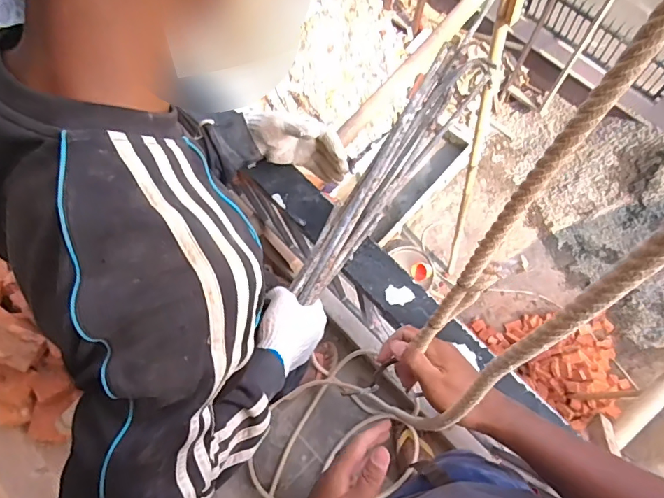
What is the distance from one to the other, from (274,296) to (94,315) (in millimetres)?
311

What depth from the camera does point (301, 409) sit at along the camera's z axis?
141.9cm

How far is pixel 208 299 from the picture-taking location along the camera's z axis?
292mm

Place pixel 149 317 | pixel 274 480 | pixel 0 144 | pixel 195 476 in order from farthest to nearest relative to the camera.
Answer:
pixel 274 480, pixel 195 476, pixel 0 144, pixel 149 317

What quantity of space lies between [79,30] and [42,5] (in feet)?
0.094

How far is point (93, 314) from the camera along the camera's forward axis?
0.281 m

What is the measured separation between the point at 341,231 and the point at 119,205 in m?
0.346

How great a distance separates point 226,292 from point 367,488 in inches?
9.91

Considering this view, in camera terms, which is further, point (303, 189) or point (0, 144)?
point (303, 189)

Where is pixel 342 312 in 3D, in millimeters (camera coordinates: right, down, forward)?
(32, 190, 1348)

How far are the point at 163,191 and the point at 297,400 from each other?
1.235 meters

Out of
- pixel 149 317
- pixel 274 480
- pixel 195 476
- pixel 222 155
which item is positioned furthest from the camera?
pixel 274 480

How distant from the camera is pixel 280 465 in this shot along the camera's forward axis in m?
1.378

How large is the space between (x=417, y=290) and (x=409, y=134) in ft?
0.692

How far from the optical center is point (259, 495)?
1348 mm

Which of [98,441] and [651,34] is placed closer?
[651,34]

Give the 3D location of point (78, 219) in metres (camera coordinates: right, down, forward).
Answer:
(-0.155, -0.018, 0.285)

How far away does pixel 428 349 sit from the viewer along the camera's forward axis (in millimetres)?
464

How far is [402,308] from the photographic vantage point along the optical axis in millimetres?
598

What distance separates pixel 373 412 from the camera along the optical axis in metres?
1.411

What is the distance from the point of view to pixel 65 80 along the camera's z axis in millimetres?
290

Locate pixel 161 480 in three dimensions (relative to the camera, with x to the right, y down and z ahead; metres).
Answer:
(-0.131, 0.180, 0.358)

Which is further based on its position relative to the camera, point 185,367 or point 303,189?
point 303,189
